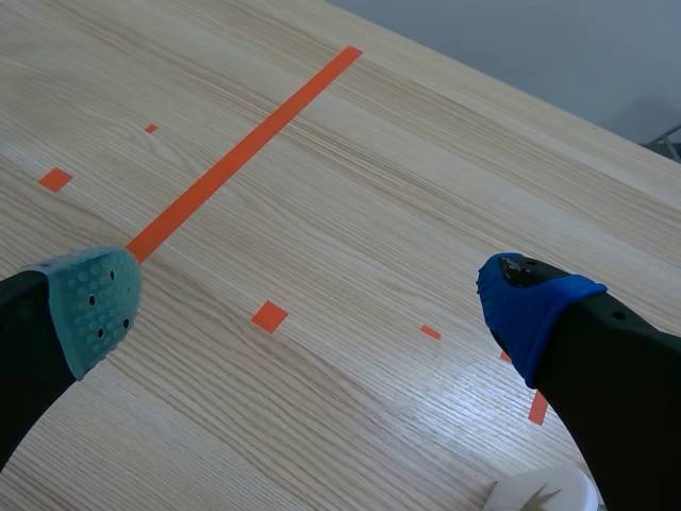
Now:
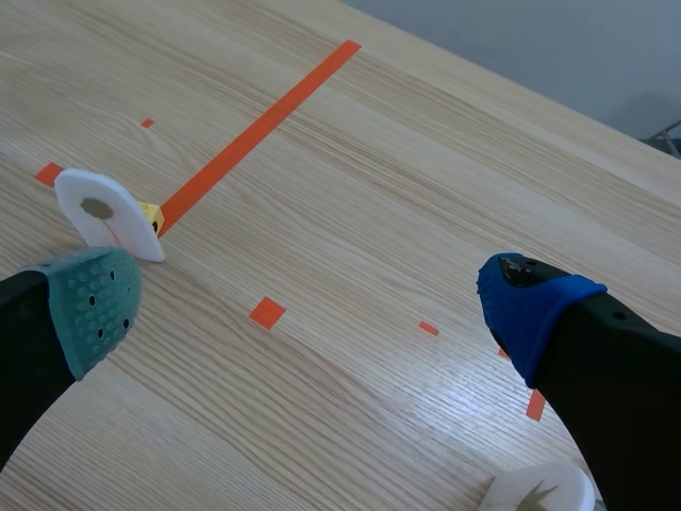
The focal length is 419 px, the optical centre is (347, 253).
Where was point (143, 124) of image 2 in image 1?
[146, 129]
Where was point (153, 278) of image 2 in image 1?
[156, 282]
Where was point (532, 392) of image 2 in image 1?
[534, 395]
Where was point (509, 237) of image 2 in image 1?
[510, 242]
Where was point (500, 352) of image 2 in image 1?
[502, 356]
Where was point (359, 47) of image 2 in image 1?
[360, 53]
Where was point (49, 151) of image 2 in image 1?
[53, 156]
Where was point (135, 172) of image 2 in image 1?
[138, 178]
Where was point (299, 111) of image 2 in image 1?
[301, 116]
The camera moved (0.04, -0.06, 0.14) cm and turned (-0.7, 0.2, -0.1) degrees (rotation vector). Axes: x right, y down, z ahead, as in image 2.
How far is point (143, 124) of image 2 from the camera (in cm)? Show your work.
Same point in image 1: (146, 129)
Lens distortion: small
Without the rotation = (146, 129) rotated by (0.7, -0.2, 0.1) degrees = (144, 123)
Shift in x = 144 - 143 = 1 px, too small to triangulate
Estimated depth: about 37.6 cm
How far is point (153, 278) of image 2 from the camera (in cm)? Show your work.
Same point in image 1: (156, 282)
Lens distortion: small
Without the rotation = (156, 282) rotated by (0.7, -0.2, 0.1) degrees = (154, 277)
Shift in x = 154 - 153 = 1 px, too small to triangulate
Estimated depth: about 30.5 cm
